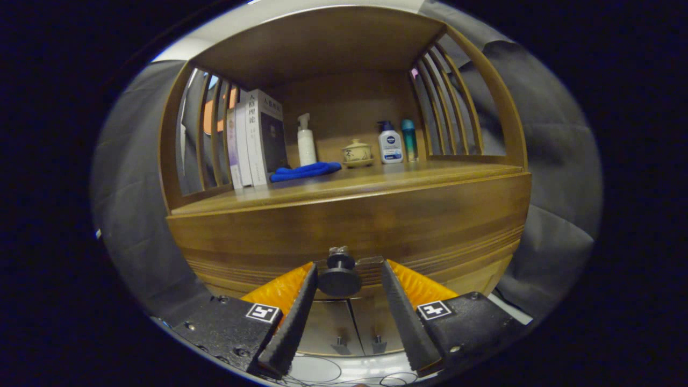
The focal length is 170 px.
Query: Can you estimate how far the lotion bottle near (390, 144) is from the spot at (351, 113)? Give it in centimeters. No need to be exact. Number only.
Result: 18
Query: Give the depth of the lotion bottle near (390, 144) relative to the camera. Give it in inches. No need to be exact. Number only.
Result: 19
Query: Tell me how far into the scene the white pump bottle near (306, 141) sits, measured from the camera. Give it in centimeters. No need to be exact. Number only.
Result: 47
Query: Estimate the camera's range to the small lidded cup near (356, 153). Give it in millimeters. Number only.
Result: 471
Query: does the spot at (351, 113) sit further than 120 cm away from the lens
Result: no
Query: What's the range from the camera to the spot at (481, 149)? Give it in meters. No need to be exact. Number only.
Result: 0.28
